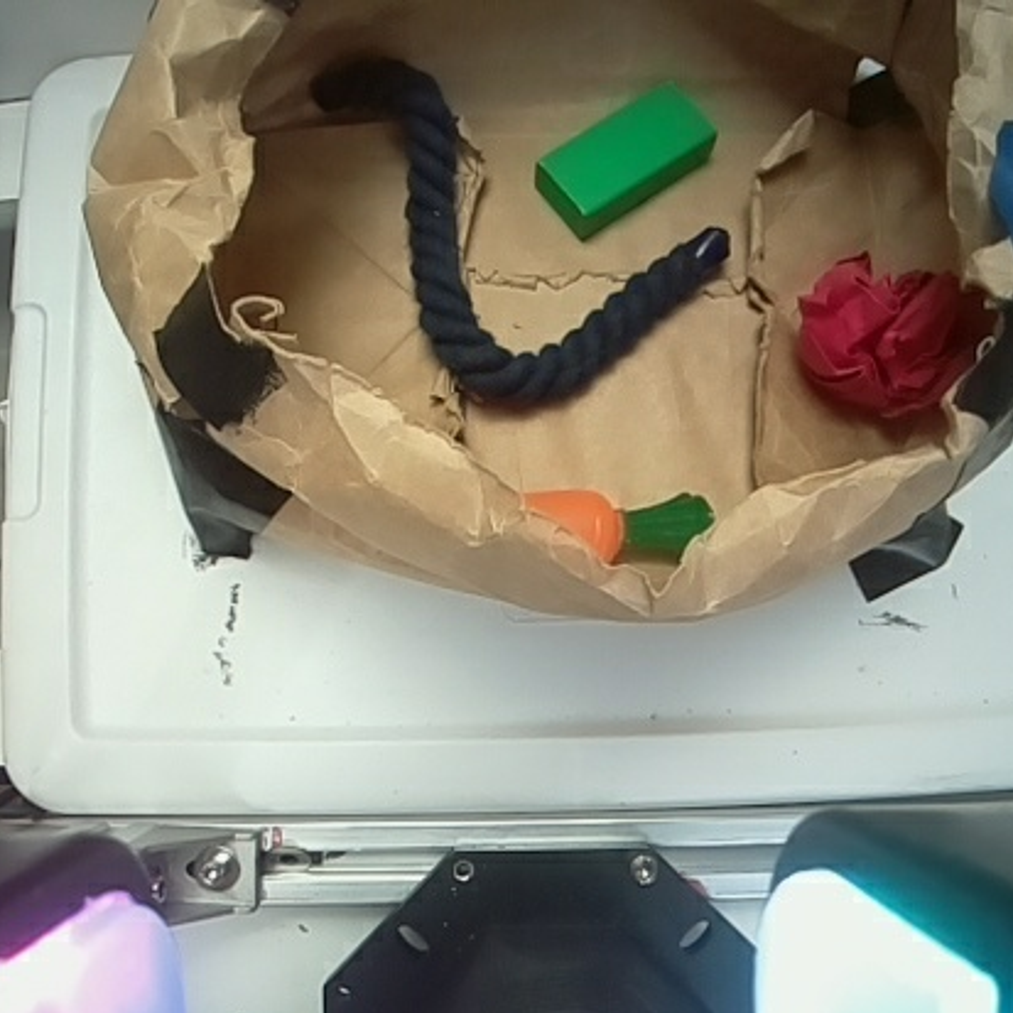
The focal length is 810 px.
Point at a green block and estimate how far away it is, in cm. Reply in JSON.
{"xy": [646, 145], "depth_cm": 28.0}
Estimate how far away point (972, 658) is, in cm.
27.5
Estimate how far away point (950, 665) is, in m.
0.275
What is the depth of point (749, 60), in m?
0.286
